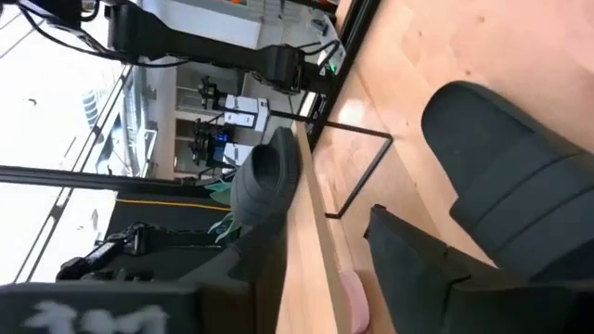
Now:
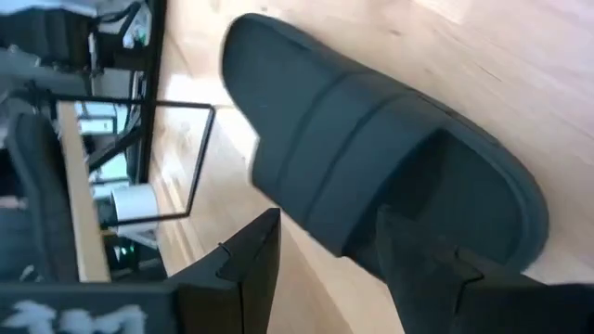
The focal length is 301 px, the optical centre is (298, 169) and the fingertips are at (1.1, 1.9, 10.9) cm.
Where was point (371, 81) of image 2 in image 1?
[585, 164]
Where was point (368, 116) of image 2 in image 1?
[581, 192]
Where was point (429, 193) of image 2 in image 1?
out of view
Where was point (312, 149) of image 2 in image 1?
[521, 203]
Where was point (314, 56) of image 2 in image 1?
[536, 137]
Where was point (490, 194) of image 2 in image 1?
out of view
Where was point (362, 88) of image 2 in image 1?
[580, 170]
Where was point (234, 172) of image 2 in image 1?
[401, 193]
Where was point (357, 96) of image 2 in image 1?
[575, 177]
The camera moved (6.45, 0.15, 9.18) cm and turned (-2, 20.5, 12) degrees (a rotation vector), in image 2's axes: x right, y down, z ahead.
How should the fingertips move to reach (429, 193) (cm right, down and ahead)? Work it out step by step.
Match in image 1: out of view, so can't triangulate
Depth by eye ≈ 12.9 cm
Right of the camera = (x − centre x) × depth ÷ focal length = (429 − 298) × 12.9 ÷ 301 = 5.6 cm
Down from the camera = (y − centre y) × depth ÷ focal length = (193 − 169) × 12.9 ÷ 301 = 1.0 cm
From the fingertips = (right, down, depth) − fingertips = (5.6, 1.0, 12.9) − (1.1, 1.9, 10.9) = (4.5, -0.9, 2.0) cm
If I closed now, would that point be between the fingertips? no
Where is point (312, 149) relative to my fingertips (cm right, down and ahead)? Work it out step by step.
Match in image 1: (521, 203)
Lens distortion: small
With the camera's turn undone = (521, 203) rotated by (2, -20.5, -12) degrees = (386, 159)
Disparity in x = 386 − 312 = 74 px
Pixels from centre = 386 − 298 = 88 px
Depth = (focal length × move right − pixels from centre × move ahead) ÷ disparity = (301 × 6.45 − 88 × 9.18) ÷ 74 = (1941.45 − 807.84) ÷ 74 = 1133.61 ÷ 74 = 15.3 cm
Right of the camera = (x − centre x) × depth ÷ focal length = (312 − 298) × 15.3 ÷ 301 = 0.7 cm
Down from the camera = (y − centre y) × depth ÷ focal length = (149 − 169) × 15.3 ÷ 301 = -1.0 cm
From the fingertips = (right, down, depth) − fingertips = (0.7, -1.0, 15.3) − (1.1, 1.9, 10.9) = (-0.4, -2.9, 4.4) cm
If I closed now, would that point be between the fingertips? no
